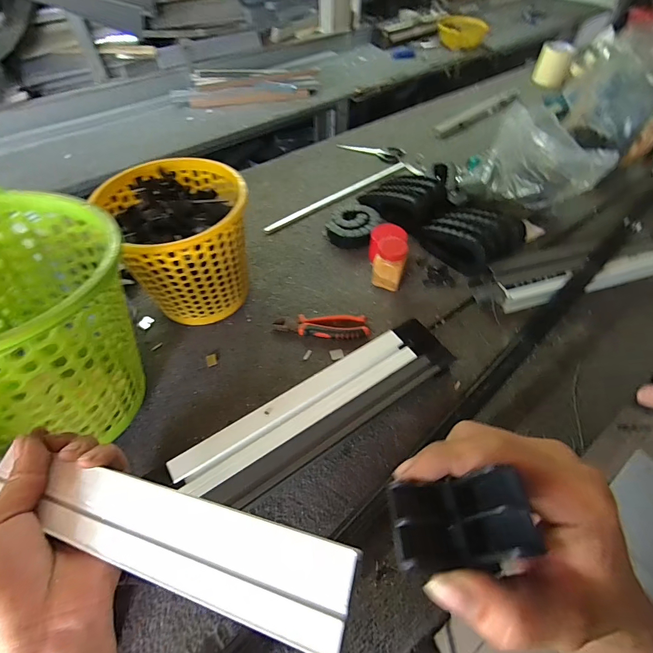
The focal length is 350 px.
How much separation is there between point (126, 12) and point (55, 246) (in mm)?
1472

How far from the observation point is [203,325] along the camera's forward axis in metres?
0.58

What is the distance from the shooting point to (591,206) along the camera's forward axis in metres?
0.83

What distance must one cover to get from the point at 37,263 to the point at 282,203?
49.2 centimetres

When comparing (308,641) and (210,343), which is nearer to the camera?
(308,641)

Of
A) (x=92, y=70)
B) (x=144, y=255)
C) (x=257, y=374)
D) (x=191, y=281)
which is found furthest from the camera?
(x=92, y=70)

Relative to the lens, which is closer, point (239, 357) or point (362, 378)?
point (362, 378)

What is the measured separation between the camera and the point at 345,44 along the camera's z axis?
6.426ft

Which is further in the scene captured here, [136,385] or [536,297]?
[536,297]

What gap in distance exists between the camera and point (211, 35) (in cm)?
160.8

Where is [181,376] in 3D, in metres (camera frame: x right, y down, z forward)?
(-0.219, 0.075, 0.534)

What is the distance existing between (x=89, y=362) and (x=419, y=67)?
234.2cm

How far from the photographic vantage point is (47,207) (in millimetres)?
390

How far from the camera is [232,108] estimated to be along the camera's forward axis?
4.934ft

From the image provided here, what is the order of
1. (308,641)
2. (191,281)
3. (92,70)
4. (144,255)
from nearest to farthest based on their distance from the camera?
(308,641) → (144,255) → (191,281) → (92,70)

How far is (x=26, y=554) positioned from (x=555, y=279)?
0.73 m

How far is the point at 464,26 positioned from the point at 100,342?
2.77 meters

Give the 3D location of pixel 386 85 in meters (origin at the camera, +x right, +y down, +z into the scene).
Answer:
(0.290, -1.165, 1.711)

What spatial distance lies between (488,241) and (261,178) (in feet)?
1.86

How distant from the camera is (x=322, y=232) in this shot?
0.74 m

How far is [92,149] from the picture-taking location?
3.972 ft

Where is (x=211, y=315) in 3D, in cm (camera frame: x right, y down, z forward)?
(-18.4, -1.8, 56.7)

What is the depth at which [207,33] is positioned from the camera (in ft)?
5.22
